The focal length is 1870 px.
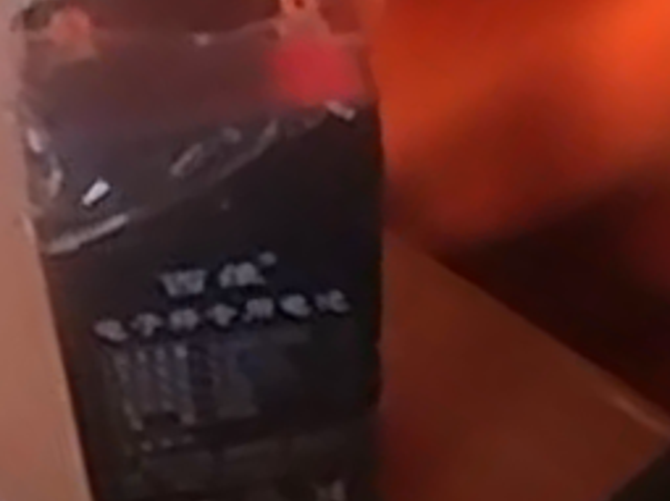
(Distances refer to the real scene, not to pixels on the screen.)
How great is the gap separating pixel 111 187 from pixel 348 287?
0.137 ft

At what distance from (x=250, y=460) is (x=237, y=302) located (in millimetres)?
37

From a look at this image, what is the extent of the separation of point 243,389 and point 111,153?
0.053m

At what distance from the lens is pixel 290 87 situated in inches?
9.65

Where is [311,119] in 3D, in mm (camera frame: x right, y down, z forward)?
(-3, -17, 244)

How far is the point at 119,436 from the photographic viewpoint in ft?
0.930

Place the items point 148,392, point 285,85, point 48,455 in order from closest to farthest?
point 285,85 < point 148,392 < point 48,455

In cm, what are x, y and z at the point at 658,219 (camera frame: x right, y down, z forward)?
(6.4, -0.6, 36.8)

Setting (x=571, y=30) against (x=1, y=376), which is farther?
(x=1, y=376)

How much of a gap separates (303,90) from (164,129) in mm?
19

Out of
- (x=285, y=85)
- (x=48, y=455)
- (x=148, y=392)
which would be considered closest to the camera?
(x=285, y=85)

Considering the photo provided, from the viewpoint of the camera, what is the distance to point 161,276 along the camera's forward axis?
0.261 m

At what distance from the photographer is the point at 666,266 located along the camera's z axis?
385 millimetres

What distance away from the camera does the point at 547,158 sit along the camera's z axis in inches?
12.87

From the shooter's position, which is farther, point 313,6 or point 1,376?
point 1,376

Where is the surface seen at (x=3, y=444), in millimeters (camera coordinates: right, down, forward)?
(-59, 34, 334)

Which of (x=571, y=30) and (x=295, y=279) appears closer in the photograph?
(x=295, y=279)

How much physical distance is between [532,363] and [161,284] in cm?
9.9

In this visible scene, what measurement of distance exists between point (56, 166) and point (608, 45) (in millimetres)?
102

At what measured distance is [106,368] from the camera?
27.1 centimetres

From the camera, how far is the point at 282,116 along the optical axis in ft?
0.798

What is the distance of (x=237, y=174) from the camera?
246 mm

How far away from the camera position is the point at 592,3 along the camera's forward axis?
11.75 inches
